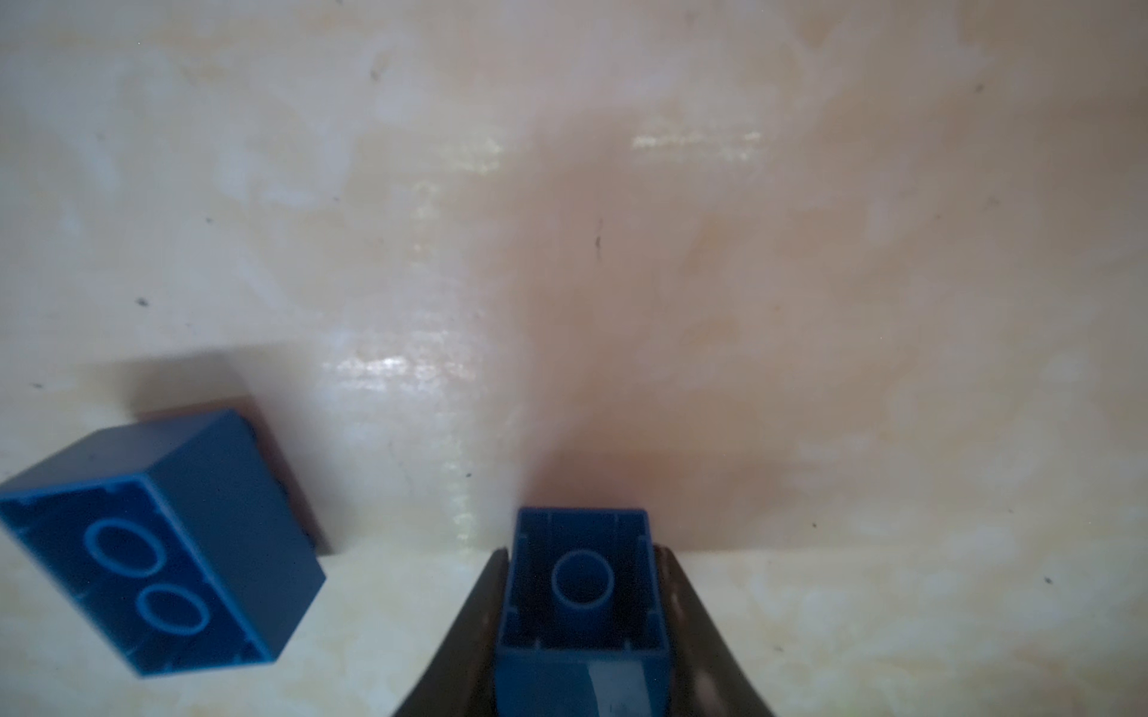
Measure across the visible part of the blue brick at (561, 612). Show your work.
Real span ≈ 3.0 cm
Edge pixels: (502, 612), (662, 612)
Span in the image = 662 − 502 = 160 px
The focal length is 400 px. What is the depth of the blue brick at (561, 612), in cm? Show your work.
Depth = focal length × real span / span in the image = 400 × 3.0 / 160 = 7.5 cm
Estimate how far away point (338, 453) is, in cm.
9.4
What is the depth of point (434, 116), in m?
0.068
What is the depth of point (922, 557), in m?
0.104
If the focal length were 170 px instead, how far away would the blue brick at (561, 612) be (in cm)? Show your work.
Depth = focal length × real span / span in the image = 170 × 3.0 / 160 = 3.2 cm
